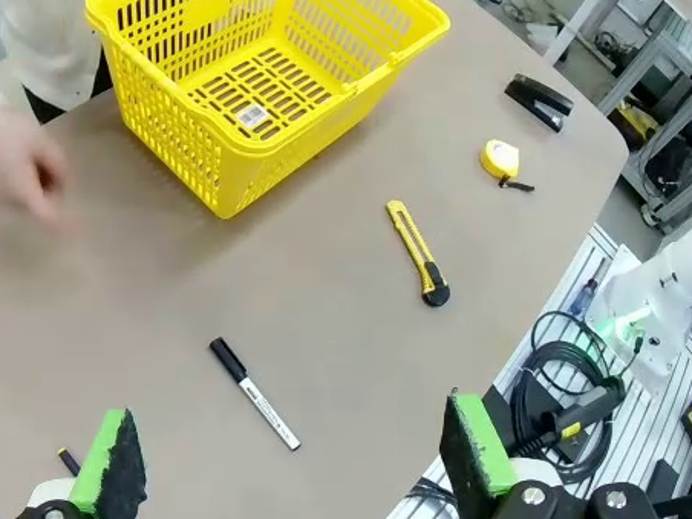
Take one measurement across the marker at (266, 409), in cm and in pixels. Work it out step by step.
Physical span ≈ 13.7 cm
Edges: (214, 340), (296, 449)
Apparent span = √((296 - 214)² + (449 - 340)²) = 136 px
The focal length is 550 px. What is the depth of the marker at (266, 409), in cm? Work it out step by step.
Distance = focal length × physical span / apparent span = 550 × 13.7 / 136 = 55.4 cm
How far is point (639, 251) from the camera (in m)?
2.09
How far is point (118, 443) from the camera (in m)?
0.12
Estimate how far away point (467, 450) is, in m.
0.12
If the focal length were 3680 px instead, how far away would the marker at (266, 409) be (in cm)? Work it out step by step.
Distance = focal length × physical span / apparent span = 3680 × 13.7 / 136 = 370.7 cm
